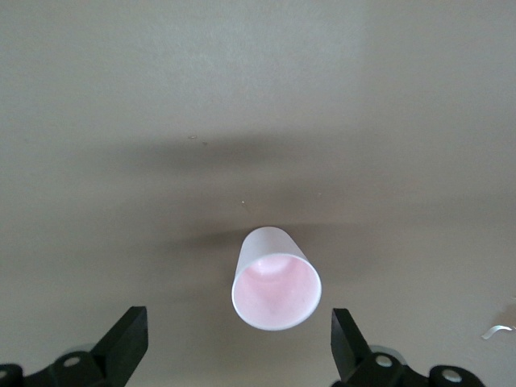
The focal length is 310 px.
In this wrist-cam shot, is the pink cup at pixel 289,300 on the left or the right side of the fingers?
right
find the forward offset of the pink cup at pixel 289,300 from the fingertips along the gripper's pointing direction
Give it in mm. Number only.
135
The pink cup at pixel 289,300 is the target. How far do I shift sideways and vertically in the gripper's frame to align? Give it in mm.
right 38; down 50
